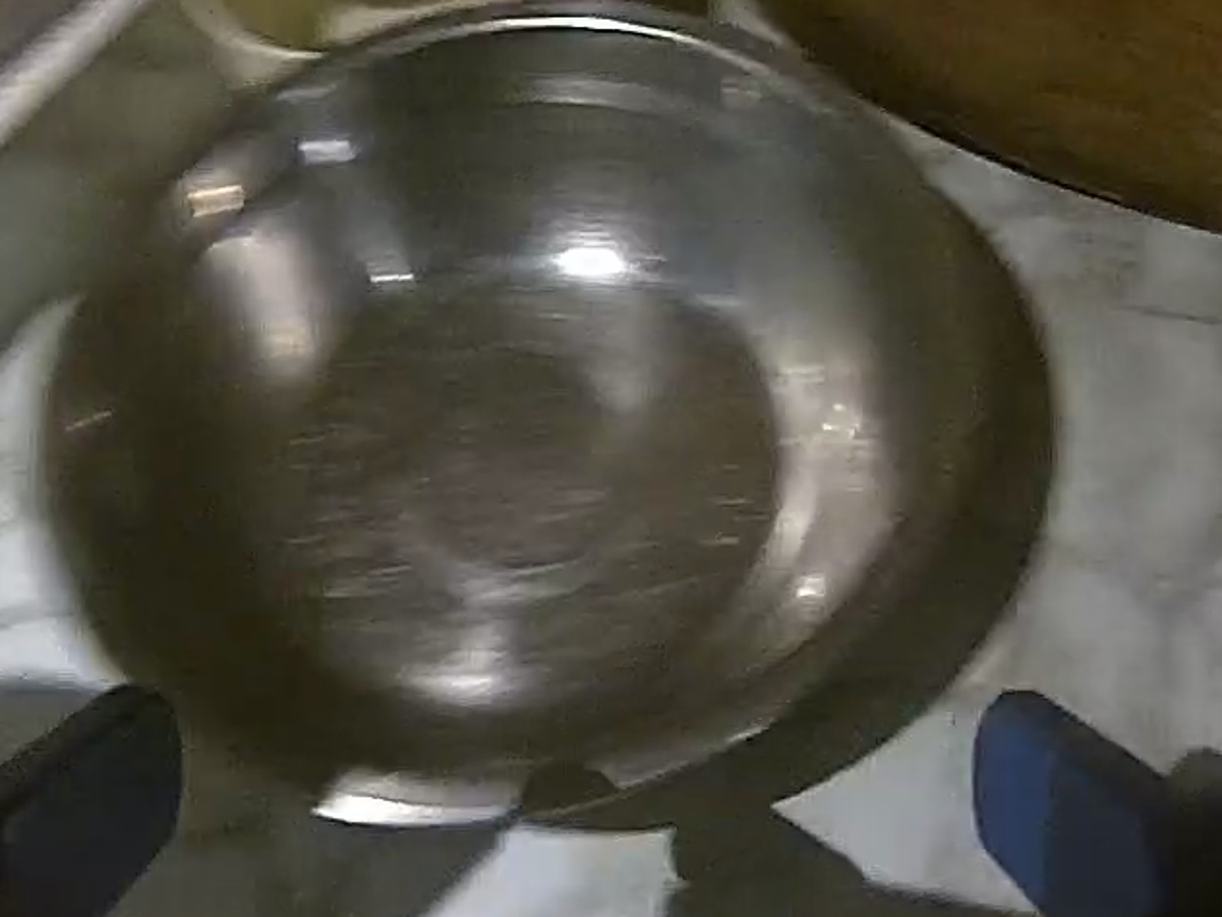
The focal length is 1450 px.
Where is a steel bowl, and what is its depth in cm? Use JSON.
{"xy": [534, 393], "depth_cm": 32.7}
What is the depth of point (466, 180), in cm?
32.9
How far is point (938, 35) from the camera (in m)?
0.317
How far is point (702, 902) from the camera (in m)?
0.256
